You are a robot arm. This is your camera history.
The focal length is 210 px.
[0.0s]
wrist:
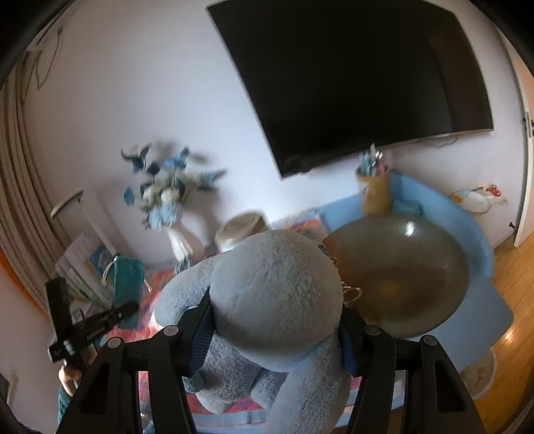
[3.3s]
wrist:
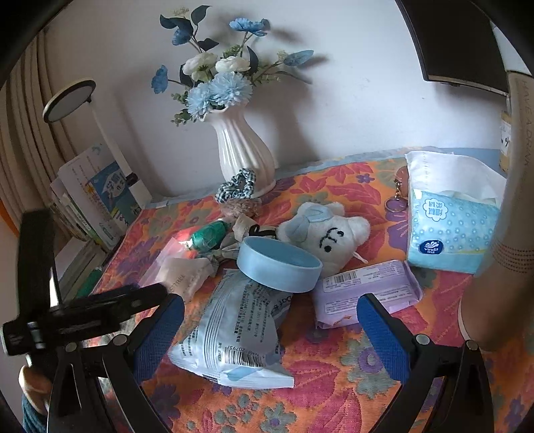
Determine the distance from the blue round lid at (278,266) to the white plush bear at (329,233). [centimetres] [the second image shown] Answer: 7.0cm
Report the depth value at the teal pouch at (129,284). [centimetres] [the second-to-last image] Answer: 25.4cm
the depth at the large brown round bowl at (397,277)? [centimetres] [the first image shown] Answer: 31.6cm
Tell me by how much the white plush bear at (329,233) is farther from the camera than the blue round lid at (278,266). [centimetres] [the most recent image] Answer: 4.6cm
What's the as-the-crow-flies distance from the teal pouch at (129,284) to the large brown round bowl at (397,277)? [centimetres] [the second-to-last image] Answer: 45.0cm
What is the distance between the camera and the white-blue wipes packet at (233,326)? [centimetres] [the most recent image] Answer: 11.2cm
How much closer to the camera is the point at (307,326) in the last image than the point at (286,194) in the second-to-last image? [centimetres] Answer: 47.6cm
